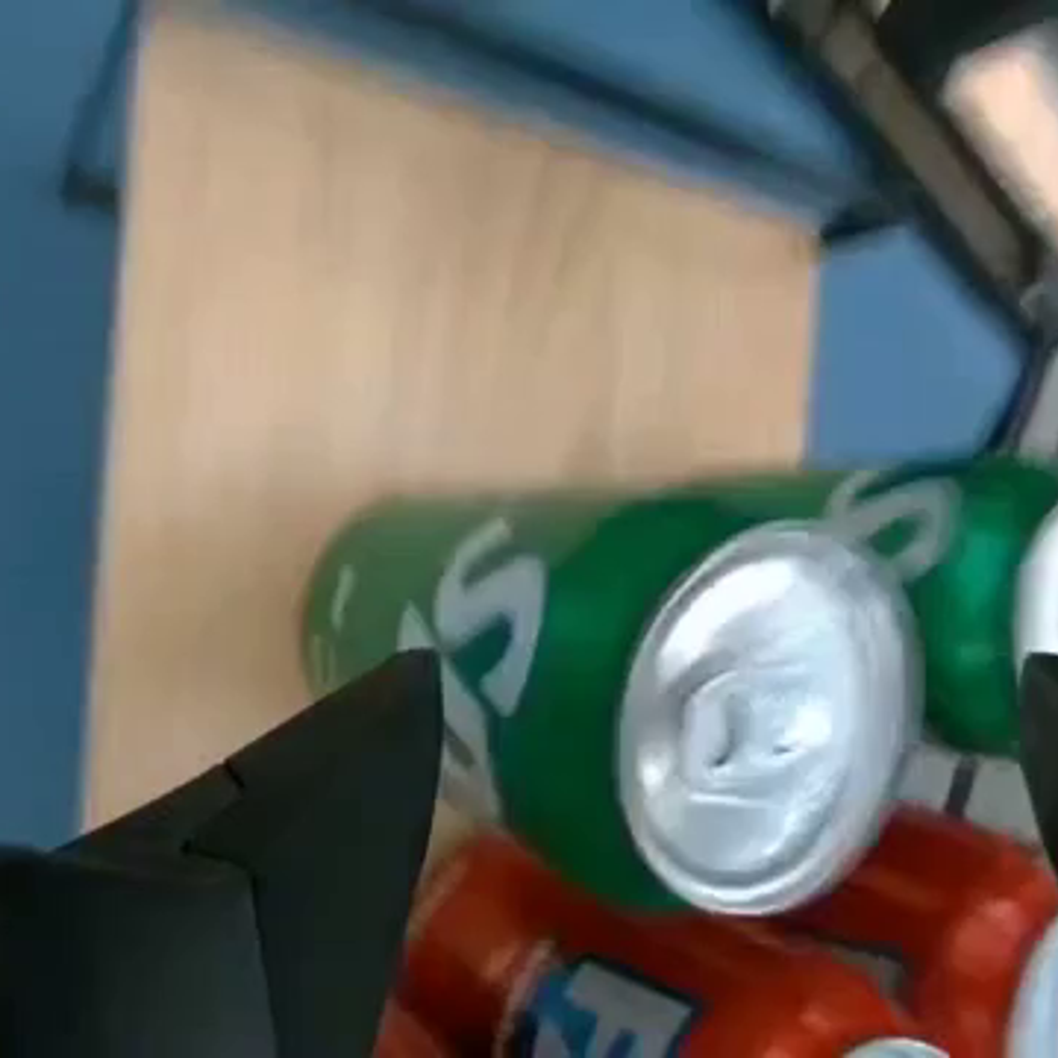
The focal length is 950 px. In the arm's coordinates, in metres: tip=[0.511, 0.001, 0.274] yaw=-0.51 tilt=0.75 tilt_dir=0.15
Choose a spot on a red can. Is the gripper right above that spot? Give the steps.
Red can: at (542, 974)
Going straight down, the gripper lands at: (652, 682)
Gap right in the image ≈ 0.022 m (as if seen from straight overhead; perspective puts the point's pixel left of the landing spot)
Gap up in the image ≈ -0.062 m
Image right, in the arm's axes = (cos(yaw), sin(yaw)) = (cos(-0.51), sin(-0.51)) = (0.873, -0.488)
Image up, in the arm's axes = (-sin(yaw), cos(yaw)) = (0.488, 0.873)
Move = gap right * image right + gap up * image up = 0.022 * (0.873, -0.488) + (-0.062) * (0.488, 0.873) = (-0.011, -0.065) m
Target = tip + move = (0.511, 0.001) + (-0.011, -0.065) = (0.500, -0.064) m
Length of the move = sqrt((-0.011)^2 + (-0.065)^2) = 0.066 m
Lined up (within 0.02 m)? 0.066 >= 0.02, so no
